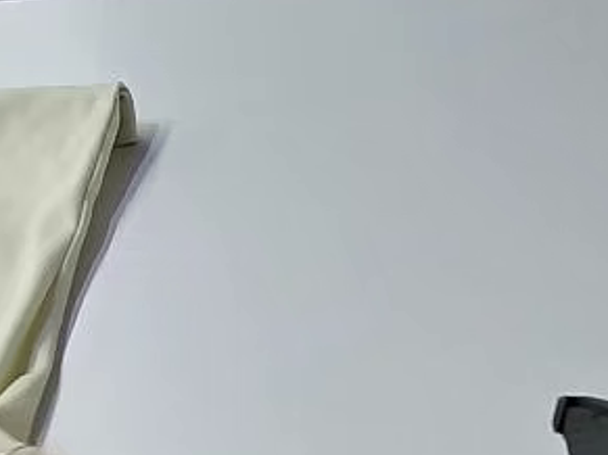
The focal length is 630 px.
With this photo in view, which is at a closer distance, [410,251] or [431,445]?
[431,445]

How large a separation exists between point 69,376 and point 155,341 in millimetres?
34

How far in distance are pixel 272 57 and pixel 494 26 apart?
0.12m

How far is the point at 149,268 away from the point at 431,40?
0.709ft

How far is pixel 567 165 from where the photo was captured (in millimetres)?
295

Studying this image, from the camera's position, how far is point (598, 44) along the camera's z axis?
0.37 meters

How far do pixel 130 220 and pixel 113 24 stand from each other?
0.681ft

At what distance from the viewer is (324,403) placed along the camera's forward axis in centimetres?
20.7

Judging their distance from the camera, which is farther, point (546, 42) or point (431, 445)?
point (546, 42)

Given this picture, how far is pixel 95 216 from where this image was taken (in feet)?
0.98

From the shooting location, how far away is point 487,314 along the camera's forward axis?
0.763 feet

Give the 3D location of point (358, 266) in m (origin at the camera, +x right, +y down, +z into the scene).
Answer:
(0.022, 0.016, 0.257)

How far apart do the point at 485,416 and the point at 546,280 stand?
0.219ft

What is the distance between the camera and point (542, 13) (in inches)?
15.67

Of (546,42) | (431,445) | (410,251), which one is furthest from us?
(546,42)

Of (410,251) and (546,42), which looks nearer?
(410,251)

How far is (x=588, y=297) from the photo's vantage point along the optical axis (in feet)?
0.77

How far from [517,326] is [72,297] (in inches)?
6.82

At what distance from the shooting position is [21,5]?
48.5cm

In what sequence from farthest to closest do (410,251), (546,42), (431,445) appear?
(546,42)
(410,251)
(431,445)

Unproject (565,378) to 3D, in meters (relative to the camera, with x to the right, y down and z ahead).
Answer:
(0.086, 0.050, 0.209)

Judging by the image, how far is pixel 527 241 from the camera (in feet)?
0.85

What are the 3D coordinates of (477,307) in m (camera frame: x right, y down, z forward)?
(0.063, 0.030, 0.236)
